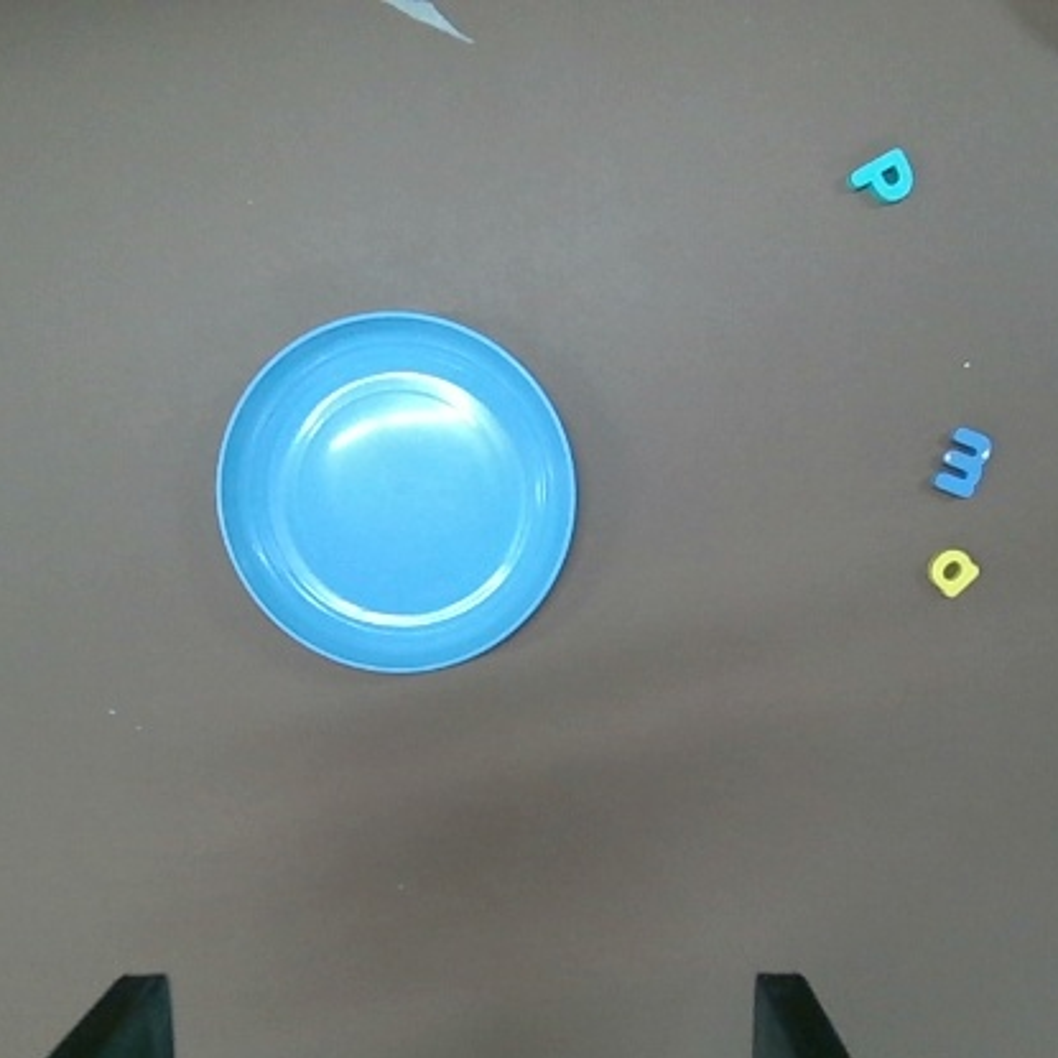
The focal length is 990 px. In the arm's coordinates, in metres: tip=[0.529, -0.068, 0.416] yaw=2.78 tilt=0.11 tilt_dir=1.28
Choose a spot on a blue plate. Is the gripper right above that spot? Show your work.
Blue plate: pixel (398, 478)
Where the gripper would land: (504, 590)
Offset right in the picture ≈ -0.059 m
Offset up in the picture ≈ 0.064 m
Picture right, in the arm's axes = (cos(yaw), sin(yaw)) = (cos(2.78), sin(2.78)) = (-0.935, 0.354)
Picture up, in the arm's axes = (-sin(yaw), cos(yaw)) = (-0.354, -0.935)
Move = offset right × picture right + offset up × picture up = -0.059 × (-0.935, 0.354) + 0.064 × (-0.354, -0.935) = (0.033, -0.081) m
Goal = tip + move = (0.529, -0.068) + (0.033, -0.081) = (0.562, -0.149) m
Length of the move = √(0.033² + (-0.081)²) = 0.087 m
Lined up (within 0.02 m)? 0.087 ≥ 0.02, so no
